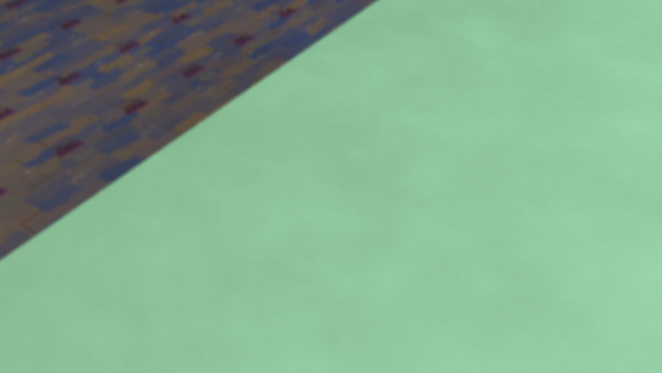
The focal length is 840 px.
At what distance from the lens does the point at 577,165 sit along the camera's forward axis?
39.2 cm

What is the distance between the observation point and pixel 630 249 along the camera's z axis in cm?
34.7

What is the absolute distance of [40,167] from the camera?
1559mm

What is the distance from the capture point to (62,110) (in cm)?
172.5

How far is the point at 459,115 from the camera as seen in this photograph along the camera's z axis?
0.420 m

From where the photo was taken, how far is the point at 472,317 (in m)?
0.308

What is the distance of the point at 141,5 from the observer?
2161 mm

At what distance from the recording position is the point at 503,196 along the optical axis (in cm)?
36.9

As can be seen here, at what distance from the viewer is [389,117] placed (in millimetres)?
413
